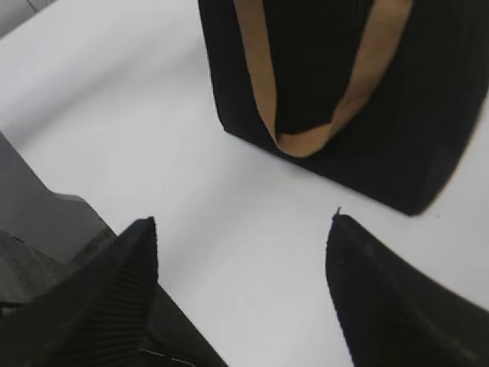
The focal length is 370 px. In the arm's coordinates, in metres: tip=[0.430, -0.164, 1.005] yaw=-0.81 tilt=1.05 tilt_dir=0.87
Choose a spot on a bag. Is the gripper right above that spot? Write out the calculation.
Bag: pixel (428, 115)
Going straight down, the gripper lands at: (296, 361)
Offset right in the image ≈ 0.120 m
Offset up in the image ≈ 0.141 m
Image right, in the arm's axes = (cos(yaw), sin(yaw)) = (cos(-0.81), sin(-0.81)) = (0.689, -0.724)
Image up, in the arm's axes = (-sin(yaw), cos(yaw)) = (0.724, 0.689)
Move = offset right · image right + offset up · image up = 0.120 · (0.689, -0.724) + 0.141 · (0.724, 0.689) = (0.185, 0.010) m
New position = tip + move = (0.430, -0.164) + (0.185, 0.010) = (0.615, -0.154) m
Length of the move = √(0.185² + 0.010²) = 0.185 m
Lined up (within 0.02 m)? 0.185 ≥ 0.02, so no
